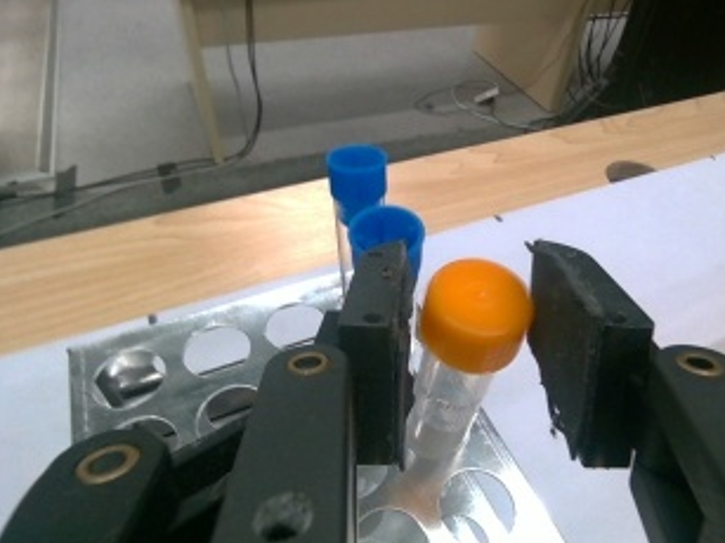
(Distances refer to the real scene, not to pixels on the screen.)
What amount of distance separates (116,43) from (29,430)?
2.356 m

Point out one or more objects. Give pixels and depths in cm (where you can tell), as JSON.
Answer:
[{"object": "orange-capped tube", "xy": [473, 317], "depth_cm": 8.9}, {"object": "metal rack", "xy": [211, 348]}]

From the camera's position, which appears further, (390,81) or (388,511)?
(390,81)

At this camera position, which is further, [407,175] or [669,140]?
[669,140]

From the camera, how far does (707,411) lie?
56 mm

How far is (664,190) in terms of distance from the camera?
1.098 ft

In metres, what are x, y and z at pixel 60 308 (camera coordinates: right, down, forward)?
(-0.159, 0.020, 0.289)

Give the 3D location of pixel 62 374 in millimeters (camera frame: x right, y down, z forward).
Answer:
(-129, 45, 237)

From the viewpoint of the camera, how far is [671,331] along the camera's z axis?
0.248 m

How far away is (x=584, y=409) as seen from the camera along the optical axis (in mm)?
75

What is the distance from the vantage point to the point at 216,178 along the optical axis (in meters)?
1.532

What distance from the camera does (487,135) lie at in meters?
1.698

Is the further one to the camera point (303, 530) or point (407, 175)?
point (407, 175)

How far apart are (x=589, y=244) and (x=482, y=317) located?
0.768ft

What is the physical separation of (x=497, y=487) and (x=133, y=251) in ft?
0.873

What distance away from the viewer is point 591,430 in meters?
0.075

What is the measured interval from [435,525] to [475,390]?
4.6 cm

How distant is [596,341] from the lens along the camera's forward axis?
2.80 inches
